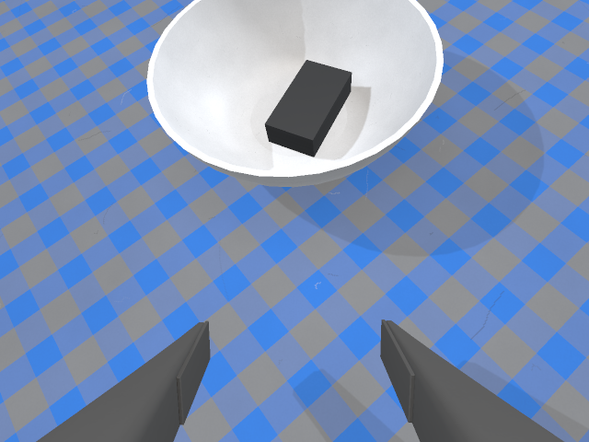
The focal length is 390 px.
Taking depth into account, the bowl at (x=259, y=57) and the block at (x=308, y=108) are 6.0 centimeters apart.
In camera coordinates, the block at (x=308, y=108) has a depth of 21.2 centimeters.
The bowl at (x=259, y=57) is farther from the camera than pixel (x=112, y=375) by 6.6 centimeters.
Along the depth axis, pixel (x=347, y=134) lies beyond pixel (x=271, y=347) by 4.4 centimeters.
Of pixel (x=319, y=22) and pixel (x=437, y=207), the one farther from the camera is pixel (x=319, y=22).
